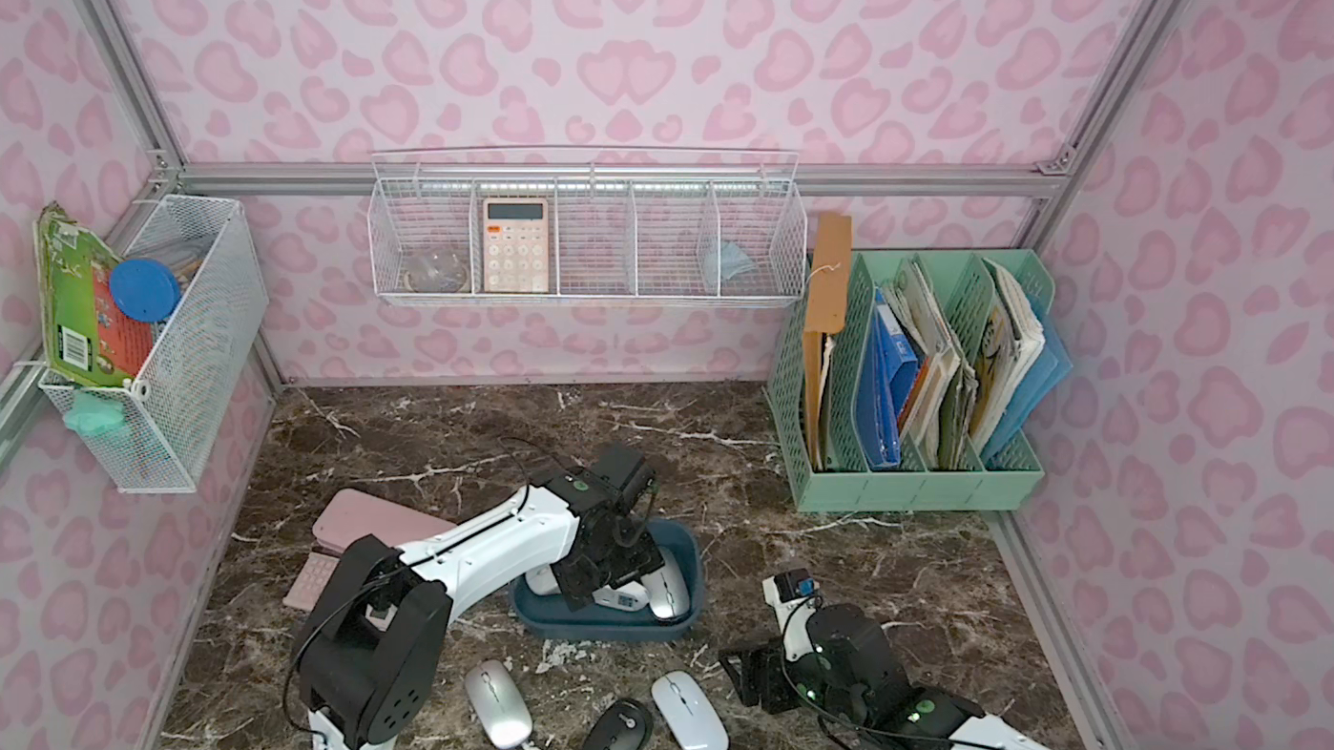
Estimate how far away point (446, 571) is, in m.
0.535
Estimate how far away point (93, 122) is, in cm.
82.9
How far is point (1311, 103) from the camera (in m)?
0.674
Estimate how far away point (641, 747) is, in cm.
83.8
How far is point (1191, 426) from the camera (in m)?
0.810
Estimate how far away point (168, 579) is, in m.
0.978
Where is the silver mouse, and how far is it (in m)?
(500, 706), 0.860 m
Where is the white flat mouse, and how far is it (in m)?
(686, 707), 0.853 m
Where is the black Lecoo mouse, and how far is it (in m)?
(613, 741), 0.834 m
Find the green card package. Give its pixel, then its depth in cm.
(89, 341), 70.7 cm
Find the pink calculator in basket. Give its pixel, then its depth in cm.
(516, 246), 96.1 cm
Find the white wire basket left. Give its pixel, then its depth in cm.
(156, 430), 74.0 cm
